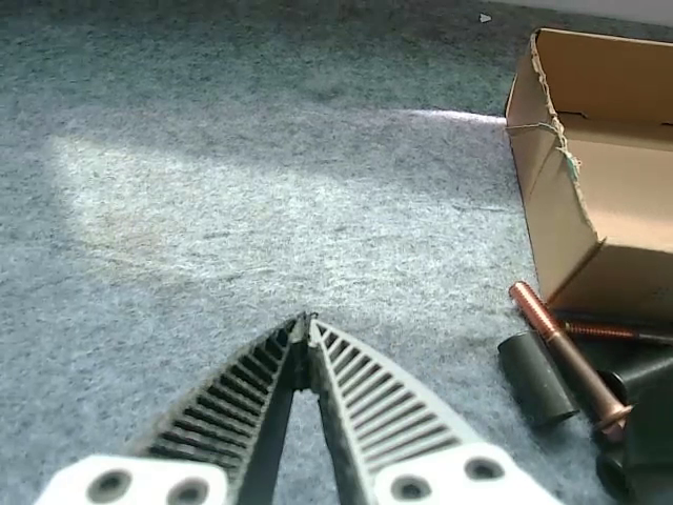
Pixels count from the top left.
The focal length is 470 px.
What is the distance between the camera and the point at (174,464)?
7.4cm
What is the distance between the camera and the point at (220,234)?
23.4cm
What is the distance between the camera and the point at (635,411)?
17.5cm
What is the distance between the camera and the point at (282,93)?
30.2cm
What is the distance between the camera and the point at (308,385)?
12.5cm
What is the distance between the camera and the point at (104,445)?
17.3cm
